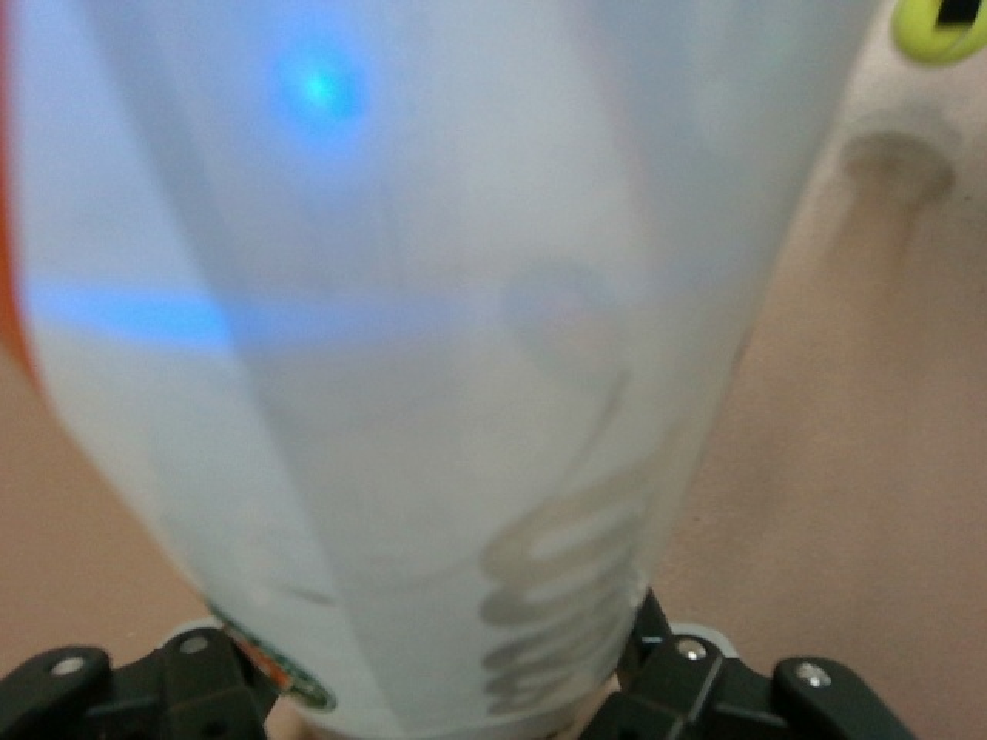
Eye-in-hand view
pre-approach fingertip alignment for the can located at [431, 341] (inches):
0.4 to the left, 2.8 up
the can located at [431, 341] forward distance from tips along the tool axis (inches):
1.0
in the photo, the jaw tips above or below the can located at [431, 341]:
below
